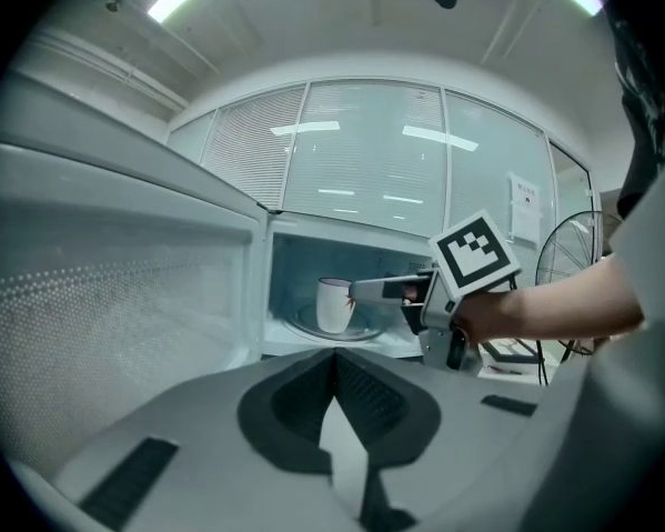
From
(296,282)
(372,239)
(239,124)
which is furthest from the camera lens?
(239,124)

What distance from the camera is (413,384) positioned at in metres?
0.060

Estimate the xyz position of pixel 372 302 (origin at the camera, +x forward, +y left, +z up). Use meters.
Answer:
(0.192, -0.047, -0.043)

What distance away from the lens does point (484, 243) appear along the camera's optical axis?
0.117 meters

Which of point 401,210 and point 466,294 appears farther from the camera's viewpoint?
point 401,210

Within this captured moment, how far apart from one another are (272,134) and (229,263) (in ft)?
4.805

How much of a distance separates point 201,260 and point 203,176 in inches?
2.57

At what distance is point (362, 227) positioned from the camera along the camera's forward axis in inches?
10.00

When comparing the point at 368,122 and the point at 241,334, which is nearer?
the point at 241,334

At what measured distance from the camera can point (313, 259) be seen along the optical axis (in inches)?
19.96

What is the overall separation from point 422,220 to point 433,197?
17.3 centimetres

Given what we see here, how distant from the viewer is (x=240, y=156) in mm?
1175

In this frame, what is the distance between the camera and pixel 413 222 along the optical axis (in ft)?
3.114

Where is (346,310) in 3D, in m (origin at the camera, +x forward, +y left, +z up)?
(0.296, -0.026, -0.080)

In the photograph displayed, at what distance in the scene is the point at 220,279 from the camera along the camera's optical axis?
0.480 ft

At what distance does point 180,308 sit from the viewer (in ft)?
0.315

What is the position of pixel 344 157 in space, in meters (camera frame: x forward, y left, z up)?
(1.005, -0.082, 0.728)

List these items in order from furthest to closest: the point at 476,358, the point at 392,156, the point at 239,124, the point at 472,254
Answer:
the point at 239,124
the point at 392,156
the point at 476,358
the point at 472,254

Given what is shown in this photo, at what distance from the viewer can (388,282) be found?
18.2 cm

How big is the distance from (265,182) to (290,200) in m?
0.270

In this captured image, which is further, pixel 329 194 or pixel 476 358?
pixel 329 194

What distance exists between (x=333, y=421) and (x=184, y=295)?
8.55 inches

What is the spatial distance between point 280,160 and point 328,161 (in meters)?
0.373
